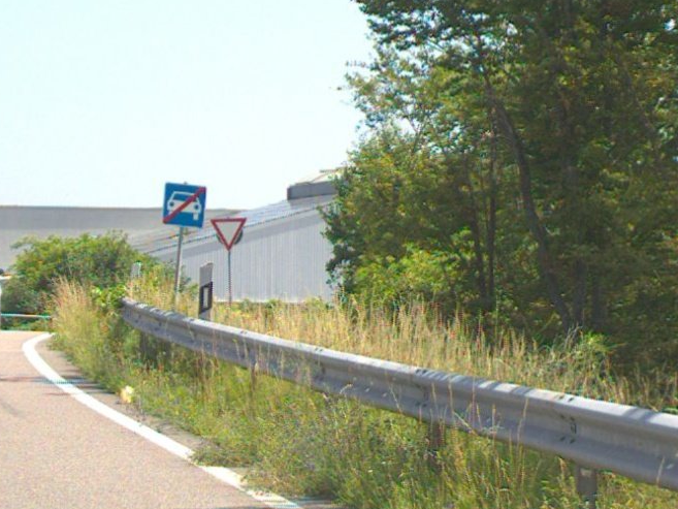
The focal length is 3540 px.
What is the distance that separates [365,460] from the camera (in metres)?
20.7

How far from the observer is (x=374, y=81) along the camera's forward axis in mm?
56464

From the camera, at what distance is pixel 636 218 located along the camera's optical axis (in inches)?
1380

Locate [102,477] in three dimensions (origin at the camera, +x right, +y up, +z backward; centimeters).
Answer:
(-149, -139, -2216)

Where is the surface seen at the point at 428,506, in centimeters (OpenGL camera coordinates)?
(47, -132, -1861)

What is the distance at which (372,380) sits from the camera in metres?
23.9

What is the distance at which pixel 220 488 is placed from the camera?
836 inches

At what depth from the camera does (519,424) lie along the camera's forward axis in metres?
18.8

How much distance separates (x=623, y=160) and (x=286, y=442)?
40.4 ft

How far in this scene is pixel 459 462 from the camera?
20830mm

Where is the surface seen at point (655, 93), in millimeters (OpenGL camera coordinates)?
(3180, 1606, -35620)

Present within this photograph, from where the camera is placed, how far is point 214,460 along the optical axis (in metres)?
23.8

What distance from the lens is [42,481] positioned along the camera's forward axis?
71.8ft
